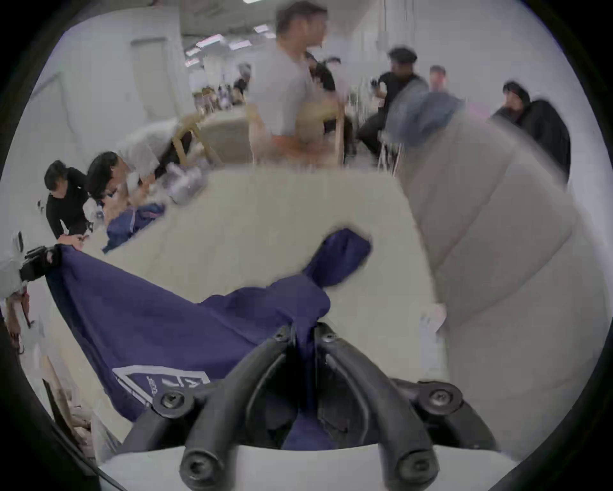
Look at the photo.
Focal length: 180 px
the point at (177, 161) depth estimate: 936 millimeters
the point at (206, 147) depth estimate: 1164 millimeters
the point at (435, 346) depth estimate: 307 millimeters
